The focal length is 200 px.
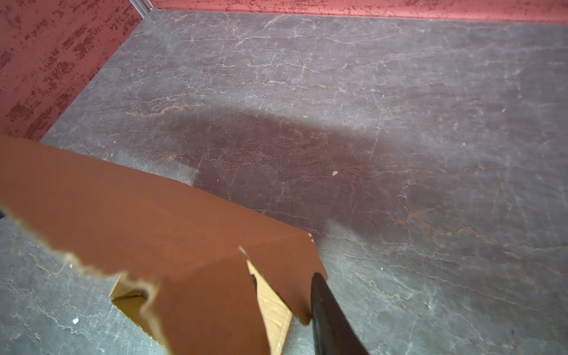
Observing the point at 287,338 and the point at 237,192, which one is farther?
the point at 237,192

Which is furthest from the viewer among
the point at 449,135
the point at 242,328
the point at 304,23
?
the point at 304,23

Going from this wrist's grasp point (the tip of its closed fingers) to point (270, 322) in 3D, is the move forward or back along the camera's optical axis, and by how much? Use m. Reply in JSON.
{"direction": "forward", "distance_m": 0.115}

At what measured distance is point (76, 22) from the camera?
0.509 metres

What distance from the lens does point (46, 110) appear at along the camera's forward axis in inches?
20.02

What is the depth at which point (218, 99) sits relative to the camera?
0.369 m

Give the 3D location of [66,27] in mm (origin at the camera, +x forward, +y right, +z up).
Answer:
(497, -535, 339)

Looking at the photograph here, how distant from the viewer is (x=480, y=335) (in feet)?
0.568

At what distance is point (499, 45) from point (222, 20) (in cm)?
50.6

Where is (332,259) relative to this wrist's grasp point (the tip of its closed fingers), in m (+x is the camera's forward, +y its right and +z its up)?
(0.130, 0.059, -0.041)

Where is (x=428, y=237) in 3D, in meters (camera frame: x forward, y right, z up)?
(0.209, 0.156, -0.065)

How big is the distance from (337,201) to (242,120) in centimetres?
19.8

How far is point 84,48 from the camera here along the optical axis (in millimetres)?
536

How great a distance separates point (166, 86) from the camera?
42.5 cm

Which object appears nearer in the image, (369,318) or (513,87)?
(369,318)

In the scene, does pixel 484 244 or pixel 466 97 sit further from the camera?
pixel 466 97

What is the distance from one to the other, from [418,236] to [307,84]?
9.89 inches

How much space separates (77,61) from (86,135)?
25.8cm

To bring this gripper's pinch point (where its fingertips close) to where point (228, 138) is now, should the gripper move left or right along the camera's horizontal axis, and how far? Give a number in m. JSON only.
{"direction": "left", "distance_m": 0.084}

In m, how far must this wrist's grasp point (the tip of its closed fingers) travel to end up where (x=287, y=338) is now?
0.158

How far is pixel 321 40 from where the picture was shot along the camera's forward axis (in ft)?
1.179

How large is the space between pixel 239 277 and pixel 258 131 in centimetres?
25.9

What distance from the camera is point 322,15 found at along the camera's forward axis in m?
0.398

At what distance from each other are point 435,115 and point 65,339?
561mm

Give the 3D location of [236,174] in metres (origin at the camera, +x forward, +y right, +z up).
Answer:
(0.298, -0.065, -0.003)

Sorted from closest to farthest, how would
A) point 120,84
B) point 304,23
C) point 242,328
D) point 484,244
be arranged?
point 242,328
point 484,244
point 304,23
point 120,84

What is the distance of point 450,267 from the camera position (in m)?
0.196
